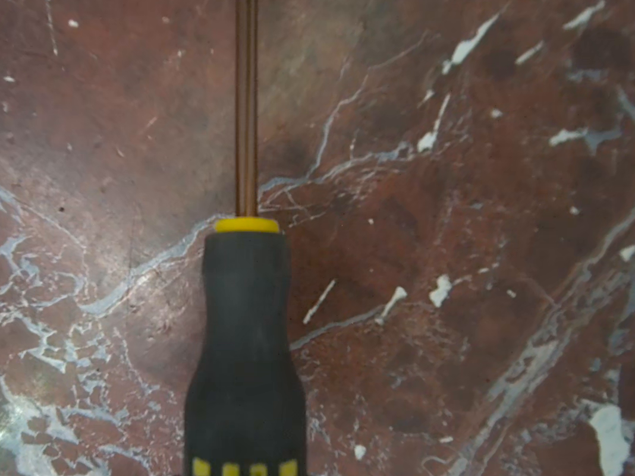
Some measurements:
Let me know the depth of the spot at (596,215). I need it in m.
approx. 0.131 m
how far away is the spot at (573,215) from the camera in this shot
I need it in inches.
approx. 5.1 in
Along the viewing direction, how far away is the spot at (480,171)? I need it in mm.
approx. 124 mm
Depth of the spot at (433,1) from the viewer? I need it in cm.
approx. 11.5 cm
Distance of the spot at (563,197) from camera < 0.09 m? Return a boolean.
false
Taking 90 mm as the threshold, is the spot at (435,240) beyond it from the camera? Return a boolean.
true
